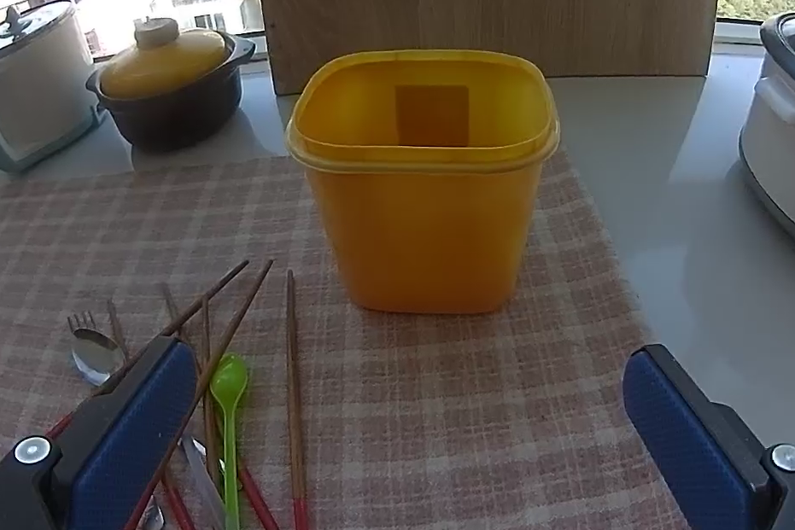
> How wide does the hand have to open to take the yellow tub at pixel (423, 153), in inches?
4.7 in
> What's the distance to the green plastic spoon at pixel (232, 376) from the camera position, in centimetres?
29.6 cm
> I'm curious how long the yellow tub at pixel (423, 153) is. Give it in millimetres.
170 mm
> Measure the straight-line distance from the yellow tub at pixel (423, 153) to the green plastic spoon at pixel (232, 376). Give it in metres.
0.182 m
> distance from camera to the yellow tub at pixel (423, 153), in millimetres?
247 mm
